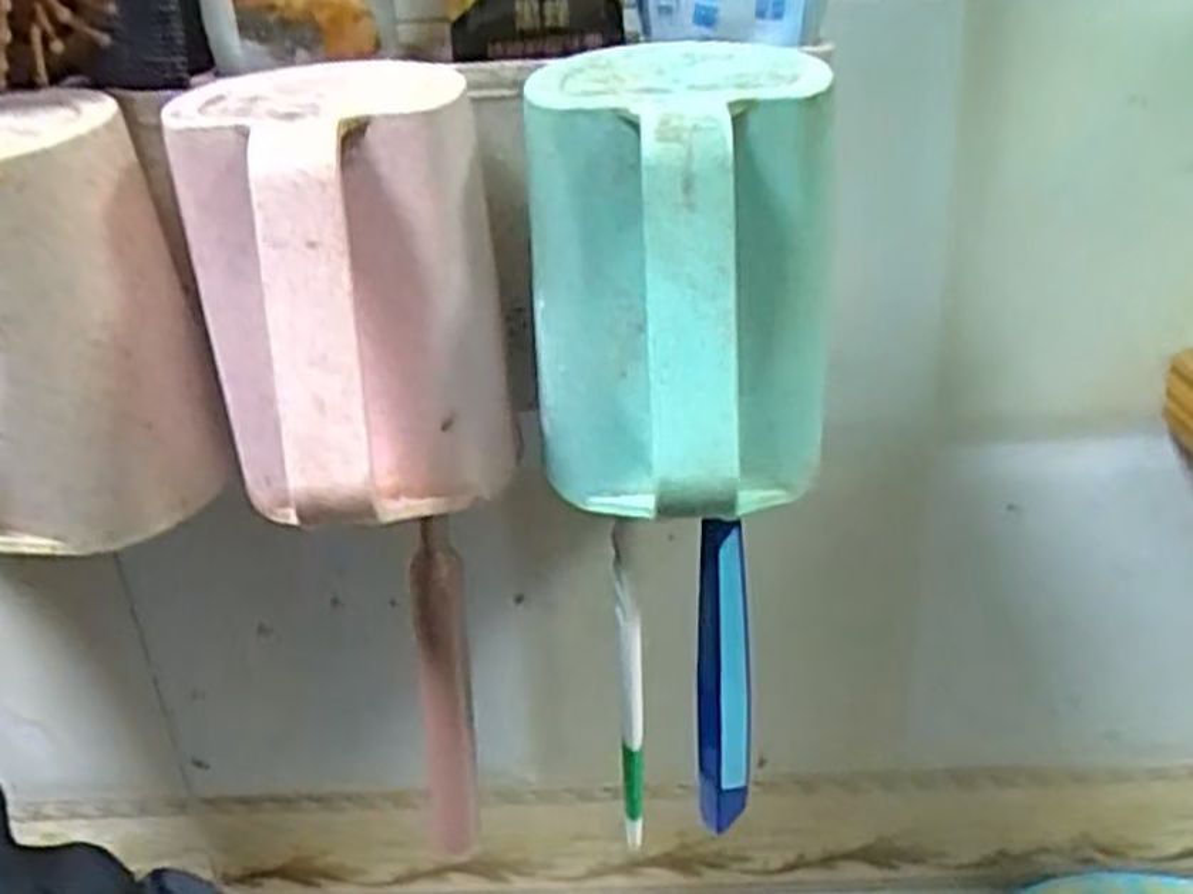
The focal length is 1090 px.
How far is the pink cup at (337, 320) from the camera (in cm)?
25.2
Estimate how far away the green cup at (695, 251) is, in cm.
24.8
